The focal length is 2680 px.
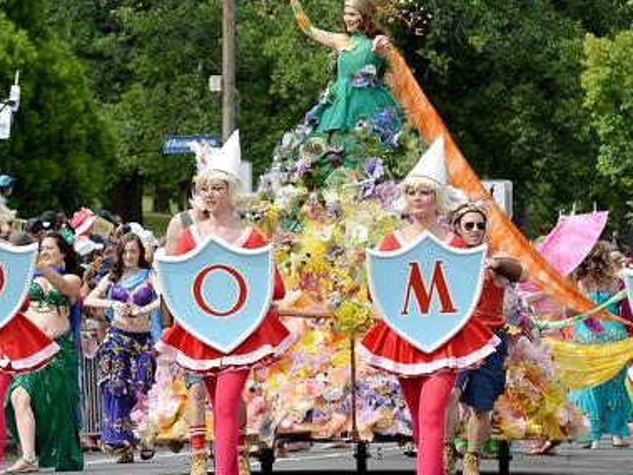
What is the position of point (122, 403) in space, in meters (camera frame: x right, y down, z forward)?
(-1.61, 1.38, 22.27)

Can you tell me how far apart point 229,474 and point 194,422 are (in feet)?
7.21

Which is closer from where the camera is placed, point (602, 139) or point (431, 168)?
point (431, 168)

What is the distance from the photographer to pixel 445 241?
14.8 meters

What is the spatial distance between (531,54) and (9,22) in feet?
45.9

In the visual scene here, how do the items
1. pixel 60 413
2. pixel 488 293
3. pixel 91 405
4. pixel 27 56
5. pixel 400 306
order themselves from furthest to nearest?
pixel 27 56
pixel 91 405
pixel 60 413
pixel 488 293
pixel 400 306

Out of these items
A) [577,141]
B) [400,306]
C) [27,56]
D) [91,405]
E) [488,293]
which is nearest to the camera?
[400,306]

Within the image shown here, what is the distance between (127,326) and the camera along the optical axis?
2220cm

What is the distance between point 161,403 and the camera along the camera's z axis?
1941 cm

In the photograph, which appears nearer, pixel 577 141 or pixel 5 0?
pixel 5 0

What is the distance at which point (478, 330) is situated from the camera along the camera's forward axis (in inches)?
576

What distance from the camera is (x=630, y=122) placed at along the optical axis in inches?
1708

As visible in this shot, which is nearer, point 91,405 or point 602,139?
point 91,405

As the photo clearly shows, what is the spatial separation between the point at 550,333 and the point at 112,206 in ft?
155

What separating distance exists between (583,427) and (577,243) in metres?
2.50

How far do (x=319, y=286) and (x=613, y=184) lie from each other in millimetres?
29064

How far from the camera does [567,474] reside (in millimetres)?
20111

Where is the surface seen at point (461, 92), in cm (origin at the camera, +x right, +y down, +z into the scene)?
(278, -276, 5138)

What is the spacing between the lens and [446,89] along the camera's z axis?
51.2m

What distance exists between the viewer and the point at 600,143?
162 ft

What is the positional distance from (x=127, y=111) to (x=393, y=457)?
32.7 m

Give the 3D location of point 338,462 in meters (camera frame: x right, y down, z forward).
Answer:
(0.17, 1.80, 21.52)

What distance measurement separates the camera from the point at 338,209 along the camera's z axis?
63.6 ft
